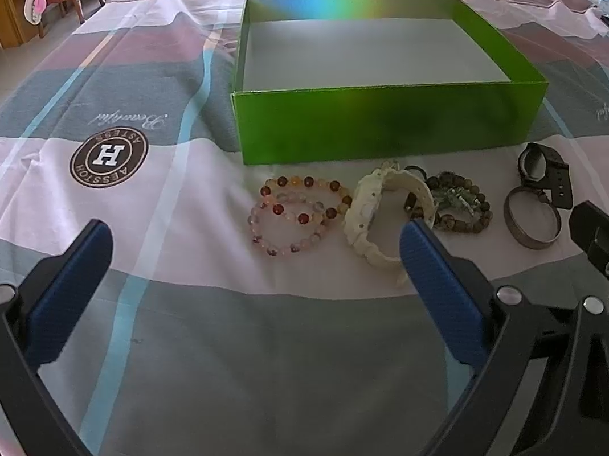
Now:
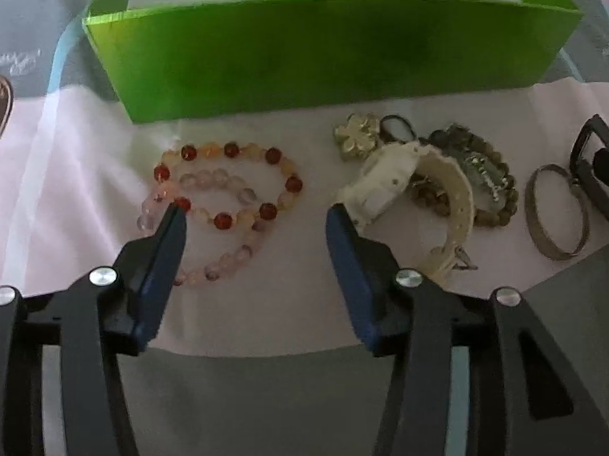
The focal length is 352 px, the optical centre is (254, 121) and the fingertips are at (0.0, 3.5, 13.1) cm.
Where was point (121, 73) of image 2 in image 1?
[246, 132]
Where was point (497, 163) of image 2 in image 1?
[475, 193]
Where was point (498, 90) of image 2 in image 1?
[489, 146]
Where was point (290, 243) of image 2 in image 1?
[343, 233]
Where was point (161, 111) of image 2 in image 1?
[265, 157]
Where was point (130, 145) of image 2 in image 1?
[243, 177]
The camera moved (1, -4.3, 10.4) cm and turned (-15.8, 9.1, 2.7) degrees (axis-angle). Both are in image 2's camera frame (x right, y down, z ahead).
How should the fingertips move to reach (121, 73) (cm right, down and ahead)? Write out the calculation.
In image 1: (246, 132)
Lens distortion: too large to triangulate
Depth by eye ≈ 14.7 cm
Right of the camera ≈ -5.9 cm
Down from the camera ≈ -2.1 cm
Offset = (right, down, depth) − fingertips = (-5.9, -2.1, 14.7) − (0.0, 3.5, 13.1) = (-5.9, -5.6, 1.6) cm
Between the fingers? no
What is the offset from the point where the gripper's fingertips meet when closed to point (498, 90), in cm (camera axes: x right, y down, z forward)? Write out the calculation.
In image 1: (489, 146)
Lens distortion: too large to triangulate
Depth by eye ≈ 19.6 cm
Right of the camera ≈ 16.5 cm
Down from the camera ≈ -2.1 cm
Offset = (right, down, depth) − fingertips = (16.5, -2.1, 19.6) − (0.0, 3.5, 13.1) = (16.5, -5.6, 6.5) cm
Between the fingers? no
